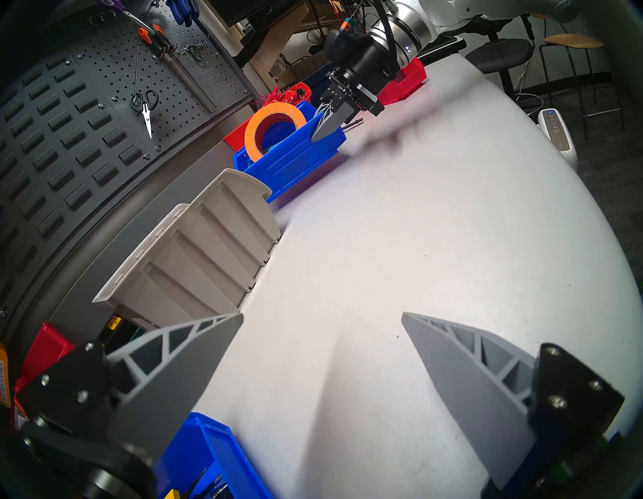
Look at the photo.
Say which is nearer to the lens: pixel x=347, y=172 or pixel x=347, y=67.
pixel x=347, y=67

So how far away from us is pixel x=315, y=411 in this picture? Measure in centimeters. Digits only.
15.4

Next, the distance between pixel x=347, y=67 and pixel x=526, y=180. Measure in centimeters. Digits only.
26.8

